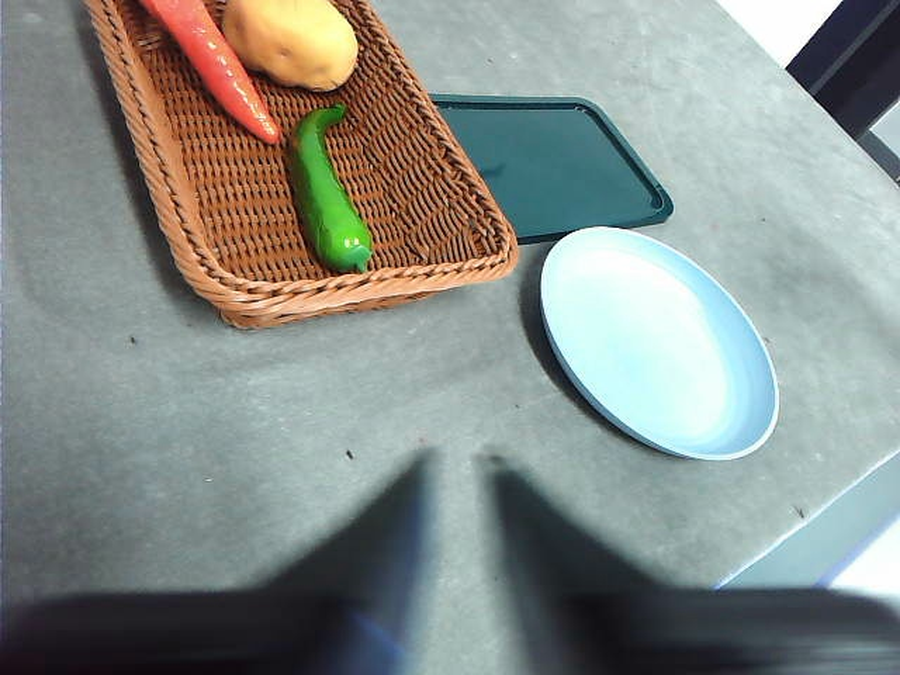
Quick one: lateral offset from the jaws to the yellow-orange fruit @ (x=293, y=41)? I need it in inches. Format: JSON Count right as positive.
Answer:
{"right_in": -4.3}
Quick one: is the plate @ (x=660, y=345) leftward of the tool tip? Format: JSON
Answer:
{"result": false}
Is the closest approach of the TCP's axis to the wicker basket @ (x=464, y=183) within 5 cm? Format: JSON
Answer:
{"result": true}
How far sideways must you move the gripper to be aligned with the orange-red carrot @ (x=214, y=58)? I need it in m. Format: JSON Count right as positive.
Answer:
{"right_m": -0.148}
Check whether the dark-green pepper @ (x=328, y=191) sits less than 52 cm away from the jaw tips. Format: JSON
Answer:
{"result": true}
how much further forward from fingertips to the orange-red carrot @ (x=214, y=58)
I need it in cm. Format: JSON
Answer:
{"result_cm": 30.5}
